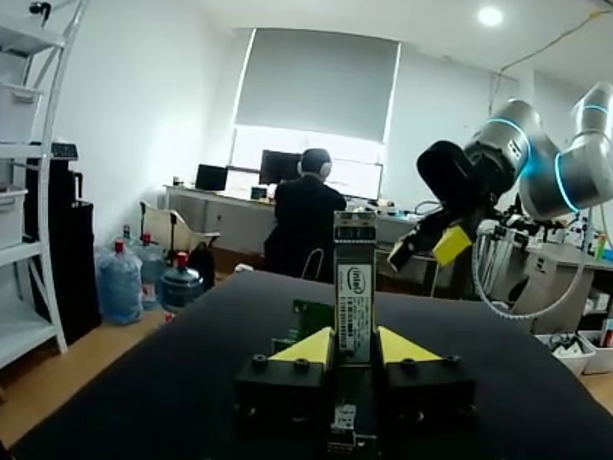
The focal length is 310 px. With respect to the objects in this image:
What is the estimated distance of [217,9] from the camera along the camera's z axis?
2.450 m

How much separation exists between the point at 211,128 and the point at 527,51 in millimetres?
3432

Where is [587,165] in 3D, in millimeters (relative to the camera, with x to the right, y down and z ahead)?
(388, -88, 286)

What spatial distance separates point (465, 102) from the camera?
268.0cm

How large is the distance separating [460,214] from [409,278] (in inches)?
110.77

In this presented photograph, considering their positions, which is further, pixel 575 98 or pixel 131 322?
pixel 575 98

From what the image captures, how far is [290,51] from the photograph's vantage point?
9.685ft

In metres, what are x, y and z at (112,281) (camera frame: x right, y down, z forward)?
(-1.158, 0.312, 1.537)

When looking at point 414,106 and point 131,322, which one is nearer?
point 131,322

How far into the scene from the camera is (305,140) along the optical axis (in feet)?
10.122

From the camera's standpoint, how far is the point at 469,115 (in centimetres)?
269.0

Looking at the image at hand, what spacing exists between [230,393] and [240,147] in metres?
3.190

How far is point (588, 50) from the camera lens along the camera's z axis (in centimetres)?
138.2

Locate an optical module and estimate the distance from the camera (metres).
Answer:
(354,284), 0.111 metres

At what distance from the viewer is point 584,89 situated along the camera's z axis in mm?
2027

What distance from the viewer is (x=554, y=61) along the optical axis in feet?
6.093

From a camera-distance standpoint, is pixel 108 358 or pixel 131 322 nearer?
pixel 108 358

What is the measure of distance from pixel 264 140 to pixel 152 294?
6.632 feet
